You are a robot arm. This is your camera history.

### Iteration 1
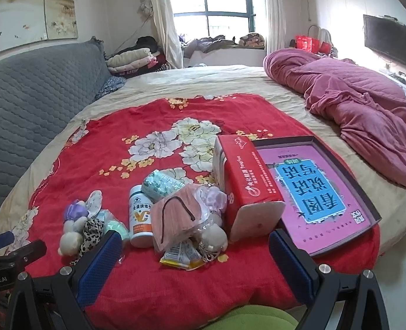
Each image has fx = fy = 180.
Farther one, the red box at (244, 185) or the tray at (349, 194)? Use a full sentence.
Between the red box at (244, 185) and the tray at (349, 194), the more distant from the lens is the tray.


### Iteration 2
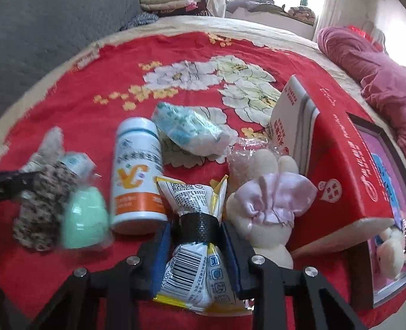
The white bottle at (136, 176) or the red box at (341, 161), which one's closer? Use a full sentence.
Comparing the red box at (341, 161) with the white bottle at (136, 176), the nearer to the camera is the red box.

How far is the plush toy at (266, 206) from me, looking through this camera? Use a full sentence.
The plush toy at (266, 206) appears at a camera distance of 112 mm.

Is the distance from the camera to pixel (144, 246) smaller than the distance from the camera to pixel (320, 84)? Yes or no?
yes

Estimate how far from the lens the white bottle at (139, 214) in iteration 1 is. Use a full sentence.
Seen from the camera, the white bottle at (139, 214) in iteration 1 lies at a depth of 272 mm.


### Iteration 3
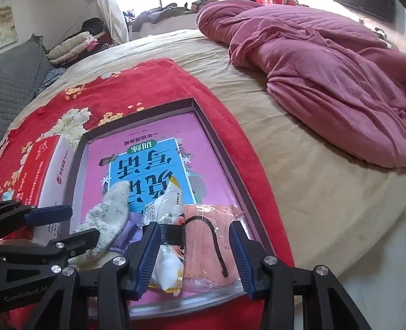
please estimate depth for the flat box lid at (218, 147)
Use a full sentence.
Relative to the camera, the flat box lid at (218, 147) sits at a depth of 237 mm.


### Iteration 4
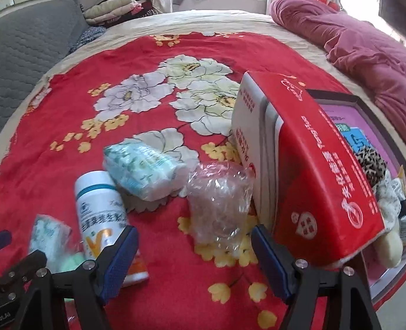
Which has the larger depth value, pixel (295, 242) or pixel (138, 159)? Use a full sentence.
In terms of distance to the camera, between pixel (295, 242) and pixel (138, 159) the larger belongs to pixel (138, 159).

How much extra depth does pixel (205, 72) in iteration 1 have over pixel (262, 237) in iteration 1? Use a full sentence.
The difference in camera distance, pixel (205, 72) in iteration 1 minus pixel (262, 237) in iteration 1, is 1155 mm.

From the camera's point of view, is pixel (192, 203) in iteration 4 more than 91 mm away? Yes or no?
yes


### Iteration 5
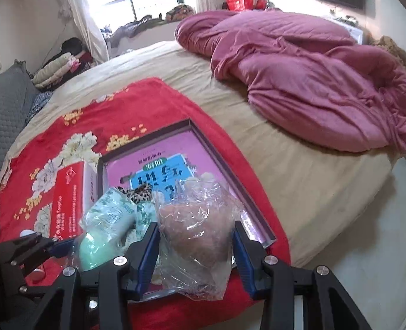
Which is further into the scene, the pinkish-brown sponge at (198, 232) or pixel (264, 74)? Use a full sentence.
Between pixel (264, 74) and the pinkish-brown sponge at (198, 232), the one that lies farther from the camera is pixel (264, 74).

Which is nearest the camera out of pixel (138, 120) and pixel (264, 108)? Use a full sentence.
Between pixel (138, 120) and pixel (264, 108), the one more in the foreground is pixel (264, 108).


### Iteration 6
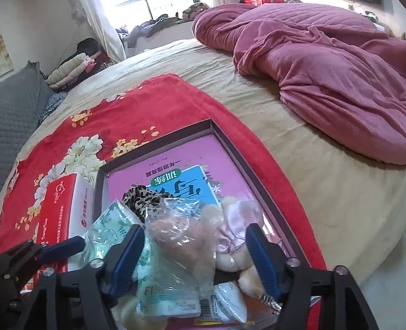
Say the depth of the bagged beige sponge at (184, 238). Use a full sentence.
The image puts the bagged beige sponge at (184, 238) at a depth of 113 mm.

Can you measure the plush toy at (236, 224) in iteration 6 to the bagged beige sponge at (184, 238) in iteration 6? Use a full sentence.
The distance from the plush toy at (236, 224) in iteration 6 to the bagged beige sponge at (184, 238) in iteration 6 is 48 mm.

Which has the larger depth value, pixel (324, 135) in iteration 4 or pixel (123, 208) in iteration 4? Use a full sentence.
Checking pixel (324, 135) in iteration 4 against pixel (123, 208) in iteration 4, the farther from the camera turns out to be pixel (123, 208) in iteration 4.

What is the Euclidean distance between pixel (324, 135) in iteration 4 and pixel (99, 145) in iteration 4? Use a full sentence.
distance from pixel (324, 135) in iteration 4 to pixel (99, 145) in iteration 4 is roughly 264 mm

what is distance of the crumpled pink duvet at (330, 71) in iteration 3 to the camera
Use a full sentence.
The depth of the crumpled pink duvet at (330, 71) in iteration 3 is 235 mm.

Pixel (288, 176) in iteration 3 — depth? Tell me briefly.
The depth of pixel (288, 176) in iteration 3 is 228 mm.

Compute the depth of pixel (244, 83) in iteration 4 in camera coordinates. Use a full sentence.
In camera coordinates, pixel (244, 83) in iteration 4 has a depth of 161 mm.

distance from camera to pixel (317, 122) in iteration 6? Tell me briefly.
Pixel (317, 122) in iteration 6 sits 272 mm from the camera.

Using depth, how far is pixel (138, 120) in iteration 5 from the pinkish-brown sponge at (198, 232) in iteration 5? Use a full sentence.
A string stretched from pixel (138, 120) in iteration 5 to the pinkish-brown sponge at (198, 232) in iteration 5 would measure 464 mm.

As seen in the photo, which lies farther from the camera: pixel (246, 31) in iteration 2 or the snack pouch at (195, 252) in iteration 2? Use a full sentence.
Of pixel (246, 31) in iteration 2 and the snack pouch at (195, 252) in iteration 2, the one farther from the camera is pixel (246, 31) in iteration 2.

